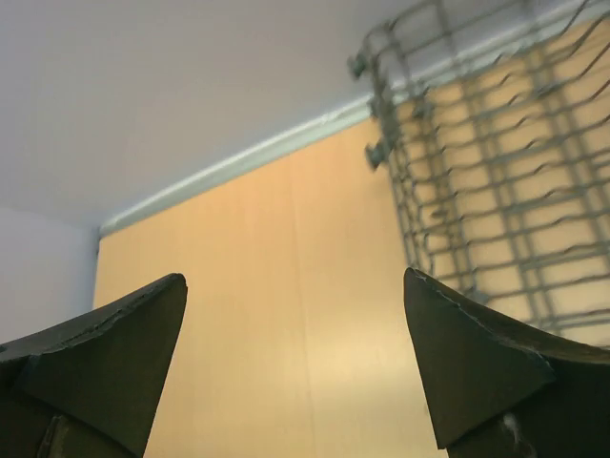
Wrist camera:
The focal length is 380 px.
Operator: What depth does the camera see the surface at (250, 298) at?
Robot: The depth is 0.534 metres.
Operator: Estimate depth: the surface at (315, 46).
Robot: Depth: 0.440 metres.
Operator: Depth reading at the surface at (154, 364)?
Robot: Estimated at 0.121 metres.
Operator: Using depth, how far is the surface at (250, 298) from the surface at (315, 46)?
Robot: I'd say 0.338 metres.
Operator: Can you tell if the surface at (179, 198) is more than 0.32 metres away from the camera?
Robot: yes
